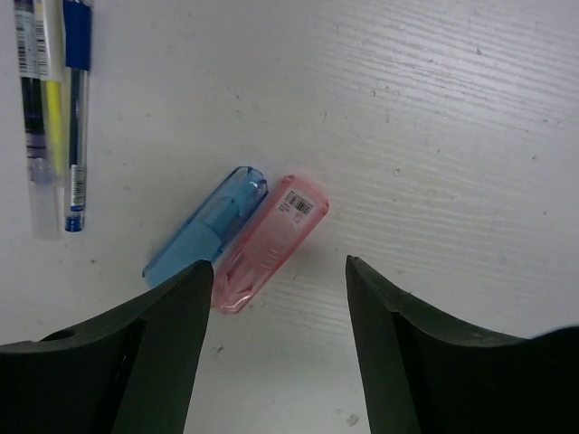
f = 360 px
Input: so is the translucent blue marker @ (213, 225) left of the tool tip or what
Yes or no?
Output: yes
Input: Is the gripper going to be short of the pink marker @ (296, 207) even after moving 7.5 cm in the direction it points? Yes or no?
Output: no
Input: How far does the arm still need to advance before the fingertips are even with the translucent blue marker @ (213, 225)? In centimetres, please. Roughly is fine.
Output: about 3 cm
